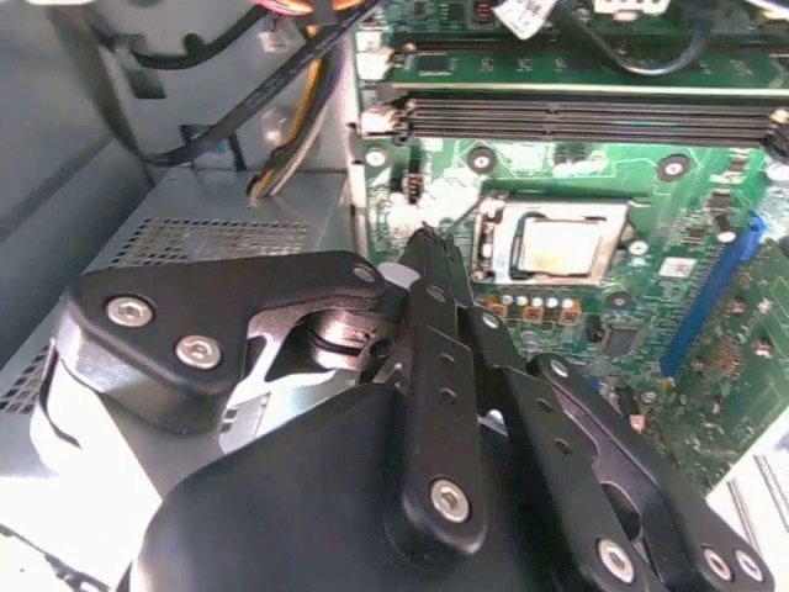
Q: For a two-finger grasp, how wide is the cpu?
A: 3.8 centimetres.
